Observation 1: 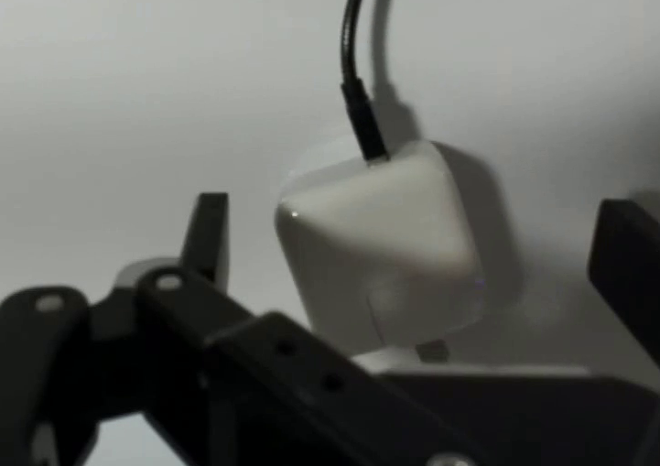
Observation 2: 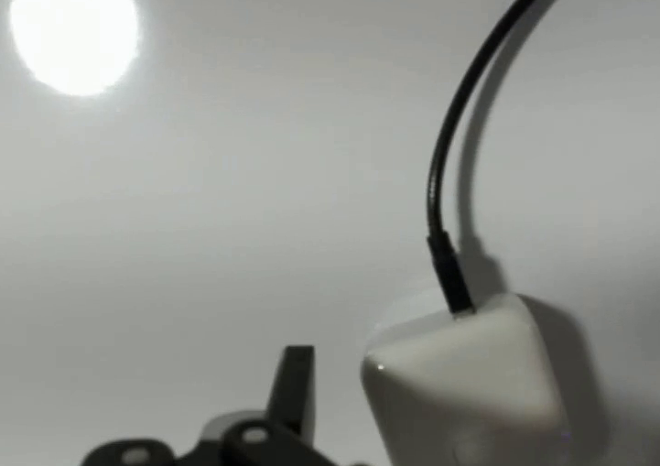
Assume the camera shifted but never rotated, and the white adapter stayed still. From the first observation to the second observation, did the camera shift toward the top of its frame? yes
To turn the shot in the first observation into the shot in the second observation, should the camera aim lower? no
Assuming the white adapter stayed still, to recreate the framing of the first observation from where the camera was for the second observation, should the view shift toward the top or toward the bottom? toward the bottom
